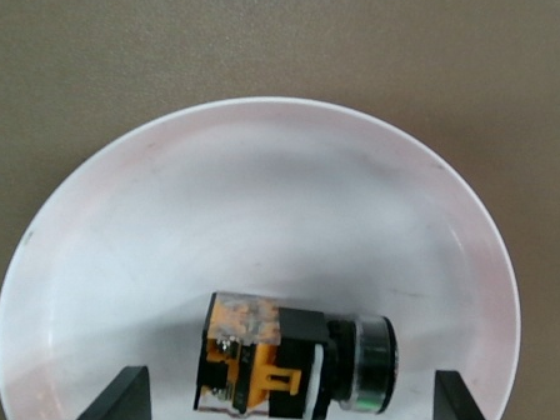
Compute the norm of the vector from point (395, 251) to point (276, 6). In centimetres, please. about 10.0 cm
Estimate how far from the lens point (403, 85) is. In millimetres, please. about 175 mm
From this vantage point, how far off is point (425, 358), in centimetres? about 19.7 cm
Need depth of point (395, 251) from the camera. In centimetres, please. about 18.7 cm
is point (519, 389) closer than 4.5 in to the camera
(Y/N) N
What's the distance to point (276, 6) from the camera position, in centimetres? about 16.8 cm
